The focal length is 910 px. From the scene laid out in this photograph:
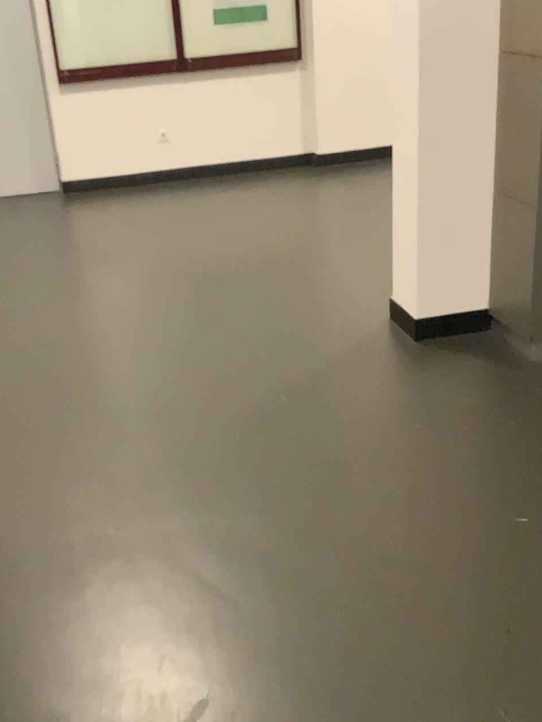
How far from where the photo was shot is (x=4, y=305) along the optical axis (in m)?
4.43

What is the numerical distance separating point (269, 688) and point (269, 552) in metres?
0.52

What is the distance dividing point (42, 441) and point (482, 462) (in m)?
1.46

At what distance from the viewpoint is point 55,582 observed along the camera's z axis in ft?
7.76

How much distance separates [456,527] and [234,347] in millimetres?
1489

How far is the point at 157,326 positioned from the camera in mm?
4016

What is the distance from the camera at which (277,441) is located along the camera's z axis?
2990 millimetres

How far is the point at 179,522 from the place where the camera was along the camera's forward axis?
2.60 meters

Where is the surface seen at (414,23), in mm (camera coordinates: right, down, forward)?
(526, -1244, 3408)

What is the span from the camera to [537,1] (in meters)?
3.09

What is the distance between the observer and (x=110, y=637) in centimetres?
214

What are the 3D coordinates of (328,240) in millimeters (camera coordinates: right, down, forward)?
(315, -656, 5023)

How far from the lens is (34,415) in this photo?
329 centimetres

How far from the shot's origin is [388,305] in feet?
13.6

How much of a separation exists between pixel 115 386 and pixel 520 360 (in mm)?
1536

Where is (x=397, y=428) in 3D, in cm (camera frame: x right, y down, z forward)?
(42, 22, 303)
